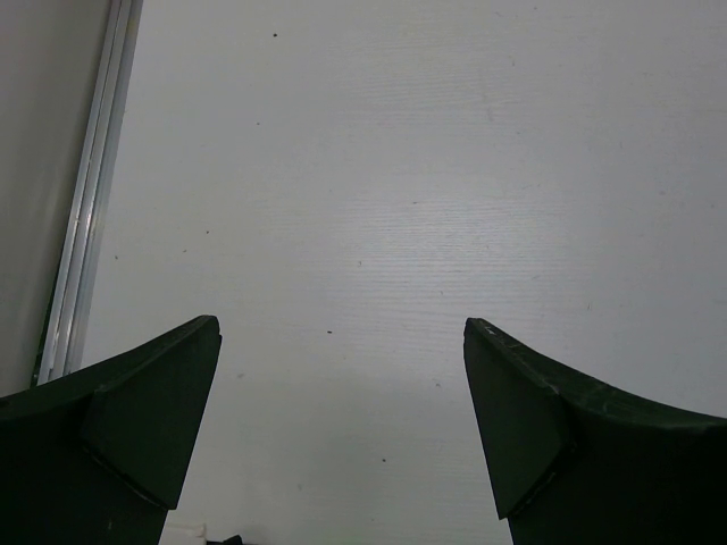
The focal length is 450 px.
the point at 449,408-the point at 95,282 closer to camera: point at 449,408
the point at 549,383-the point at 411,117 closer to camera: point at 549,383
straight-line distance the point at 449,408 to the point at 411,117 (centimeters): 26.6
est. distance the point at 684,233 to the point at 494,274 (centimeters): 16.1
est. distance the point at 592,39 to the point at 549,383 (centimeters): 45.1
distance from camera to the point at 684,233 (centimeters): 37.1
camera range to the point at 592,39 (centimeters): 41.7
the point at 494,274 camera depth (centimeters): 38.2
